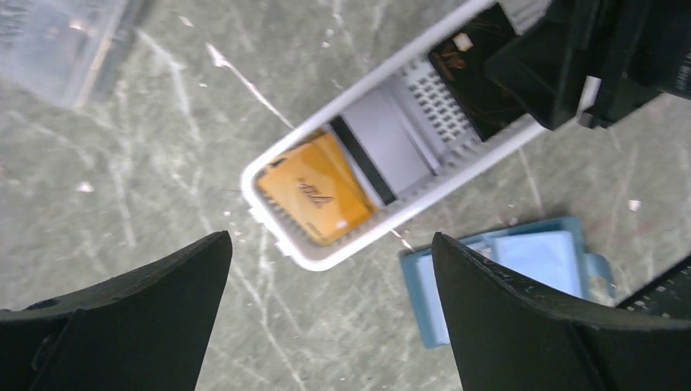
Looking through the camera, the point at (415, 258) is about 0.322m away.
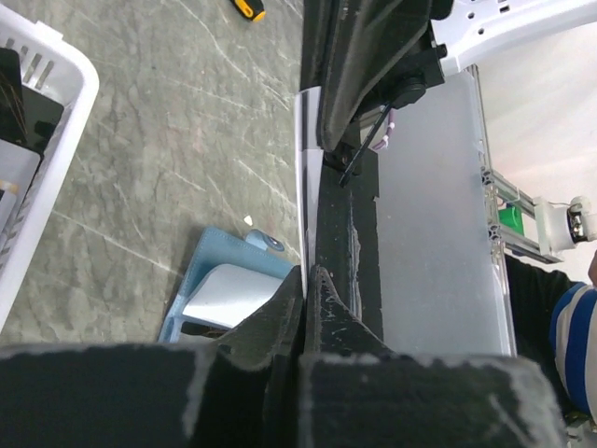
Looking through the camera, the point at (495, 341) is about 0.715m away.
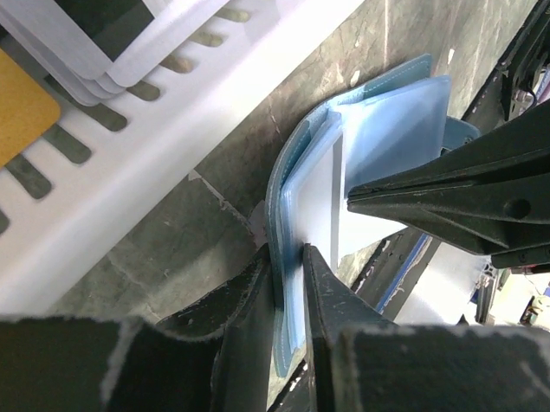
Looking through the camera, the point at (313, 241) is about 0.155m away.
